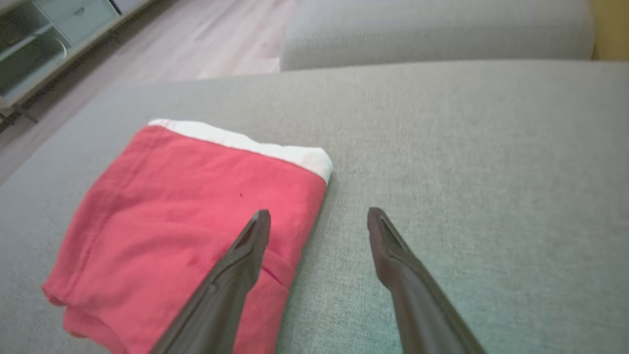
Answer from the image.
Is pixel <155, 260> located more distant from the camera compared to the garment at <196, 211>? Nope
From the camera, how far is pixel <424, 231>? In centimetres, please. 15.3 centimetres
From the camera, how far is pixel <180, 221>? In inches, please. 5.9 inches
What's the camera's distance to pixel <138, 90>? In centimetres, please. 40.4 centimetres
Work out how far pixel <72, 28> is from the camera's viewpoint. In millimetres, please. 1468 millimetres
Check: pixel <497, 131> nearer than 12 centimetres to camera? Nope
